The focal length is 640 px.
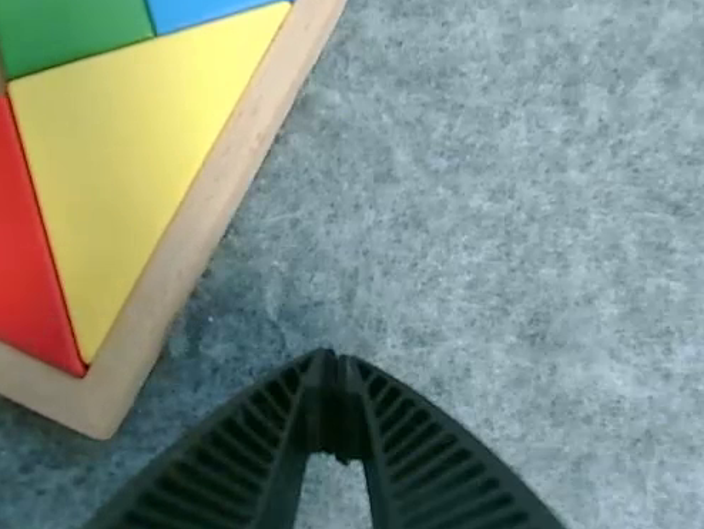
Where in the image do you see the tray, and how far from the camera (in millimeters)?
(213, 231), 143 millimeters

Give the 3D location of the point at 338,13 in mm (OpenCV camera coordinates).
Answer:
(-3, -62, 157)

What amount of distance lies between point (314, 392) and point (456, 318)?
0.150ft

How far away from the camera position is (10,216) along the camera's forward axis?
0.141m

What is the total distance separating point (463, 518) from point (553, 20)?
129mm

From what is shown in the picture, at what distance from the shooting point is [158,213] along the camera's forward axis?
14.2cm

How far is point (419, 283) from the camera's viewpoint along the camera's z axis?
5.82 inches

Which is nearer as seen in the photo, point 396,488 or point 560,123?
point 396,488

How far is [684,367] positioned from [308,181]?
9.6 cm

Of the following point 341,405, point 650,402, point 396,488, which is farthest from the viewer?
point 650,402

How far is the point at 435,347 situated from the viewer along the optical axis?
0.145 meters

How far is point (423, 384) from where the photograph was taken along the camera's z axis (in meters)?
0.143

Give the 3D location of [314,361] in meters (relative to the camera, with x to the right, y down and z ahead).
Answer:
(-0.007, 0.018, 0.120)

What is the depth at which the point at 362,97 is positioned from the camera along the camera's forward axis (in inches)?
6.21

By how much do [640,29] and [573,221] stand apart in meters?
0.056

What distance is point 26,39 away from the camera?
5.91 inches

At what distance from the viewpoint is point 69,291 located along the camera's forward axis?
138 mm

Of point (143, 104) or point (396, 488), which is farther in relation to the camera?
point (143, 104)
